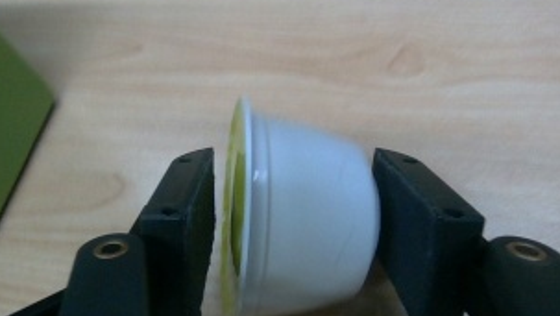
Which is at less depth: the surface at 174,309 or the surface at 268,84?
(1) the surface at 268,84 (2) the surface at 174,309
(2) the surface at 174,309

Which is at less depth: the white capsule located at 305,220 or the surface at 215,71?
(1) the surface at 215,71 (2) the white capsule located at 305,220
(2) the white capsule located at 305,220

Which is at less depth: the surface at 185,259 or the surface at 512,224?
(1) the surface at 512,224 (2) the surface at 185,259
(2) the surface at 185,259

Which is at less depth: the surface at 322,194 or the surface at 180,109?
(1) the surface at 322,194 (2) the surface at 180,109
(1) the surface at 322,194

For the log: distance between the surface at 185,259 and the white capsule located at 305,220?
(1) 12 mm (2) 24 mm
(2) 24 mm

